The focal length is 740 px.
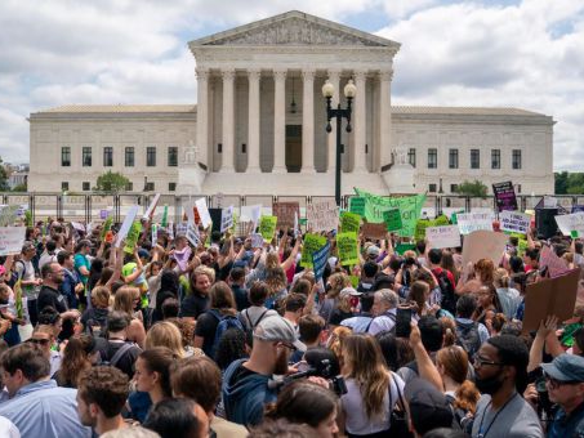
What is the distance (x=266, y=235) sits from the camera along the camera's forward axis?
16.7 m

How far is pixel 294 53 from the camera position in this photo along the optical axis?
6412 cm

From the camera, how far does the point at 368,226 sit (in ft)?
54.7

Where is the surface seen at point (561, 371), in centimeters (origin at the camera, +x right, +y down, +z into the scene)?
(164, 93, 450)

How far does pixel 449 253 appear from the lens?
11.9 m

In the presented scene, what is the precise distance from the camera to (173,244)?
1673 cm

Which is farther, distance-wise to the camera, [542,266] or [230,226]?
[230,226]

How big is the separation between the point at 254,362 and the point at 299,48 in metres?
61.0

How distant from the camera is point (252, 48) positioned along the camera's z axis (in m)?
64.0

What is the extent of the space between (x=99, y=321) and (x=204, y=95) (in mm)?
57632

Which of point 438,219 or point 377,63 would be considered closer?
point 438,219

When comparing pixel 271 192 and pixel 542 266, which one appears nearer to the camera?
pixel 542 266

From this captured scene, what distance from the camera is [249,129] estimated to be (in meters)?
65.4

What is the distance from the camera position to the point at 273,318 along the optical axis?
4981mm

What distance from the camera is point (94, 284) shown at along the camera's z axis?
1134 cm

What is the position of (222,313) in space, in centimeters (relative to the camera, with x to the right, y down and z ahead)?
(-72, 97, 760)

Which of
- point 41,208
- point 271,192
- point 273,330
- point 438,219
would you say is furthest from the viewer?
point 271,192

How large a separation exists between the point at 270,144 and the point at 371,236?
55.0 metres

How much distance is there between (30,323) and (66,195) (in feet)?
125

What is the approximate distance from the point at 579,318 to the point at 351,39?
59.0 metres

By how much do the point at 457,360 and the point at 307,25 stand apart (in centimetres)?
6174

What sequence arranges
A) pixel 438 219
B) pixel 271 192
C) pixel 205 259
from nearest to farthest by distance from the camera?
pixel 205 259 < pixel 438 219 < pixel 271 192

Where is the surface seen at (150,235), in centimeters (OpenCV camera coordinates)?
(-409, 46, 2129)
